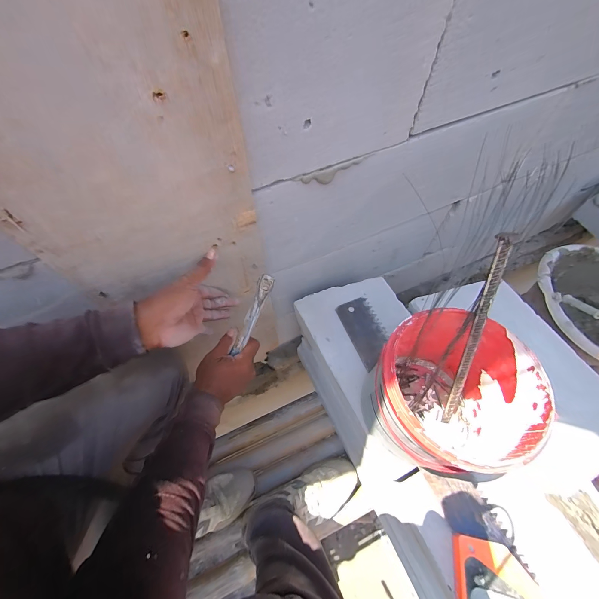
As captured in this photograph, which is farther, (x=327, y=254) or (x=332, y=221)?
(x=327, y=254)

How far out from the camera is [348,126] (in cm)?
34.7

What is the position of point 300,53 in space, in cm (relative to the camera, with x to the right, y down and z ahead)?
(0.1, -22.6, 26.1)

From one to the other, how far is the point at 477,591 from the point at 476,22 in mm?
694

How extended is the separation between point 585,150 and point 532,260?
53.6 cm

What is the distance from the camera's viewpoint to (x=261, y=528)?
21.31 inches

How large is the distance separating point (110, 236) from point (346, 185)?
0.319 metres

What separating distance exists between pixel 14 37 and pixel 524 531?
0.739 metres

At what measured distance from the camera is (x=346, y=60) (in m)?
0.283

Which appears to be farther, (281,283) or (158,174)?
(281,283)

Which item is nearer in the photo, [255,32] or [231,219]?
[255,32]

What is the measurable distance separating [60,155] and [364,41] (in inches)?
11.66

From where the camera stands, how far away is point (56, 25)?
0.182m

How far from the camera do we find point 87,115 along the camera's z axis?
8.87 inches

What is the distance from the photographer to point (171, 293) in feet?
1.188

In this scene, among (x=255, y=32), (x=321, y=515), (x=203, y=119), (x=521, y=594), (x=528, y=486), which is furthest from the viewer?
(x=321, y=515)

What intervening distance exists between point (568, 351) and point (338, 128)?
567mm

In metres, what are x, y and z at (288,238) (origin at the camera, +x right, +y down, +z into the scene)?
(-0.019, -0.102, 0.475)

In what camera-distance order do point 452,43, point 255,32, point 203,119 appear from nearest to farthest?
1. point 255,32
2. point 203,119
3. point 452,43

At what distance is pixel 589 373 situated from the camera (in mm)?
500

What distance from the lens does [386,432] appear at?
1.298 feet

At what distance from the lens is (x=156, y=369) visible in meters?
0.466

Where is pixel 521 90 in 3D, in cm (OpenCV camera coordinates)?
(32.6, -30.8, 41.8)
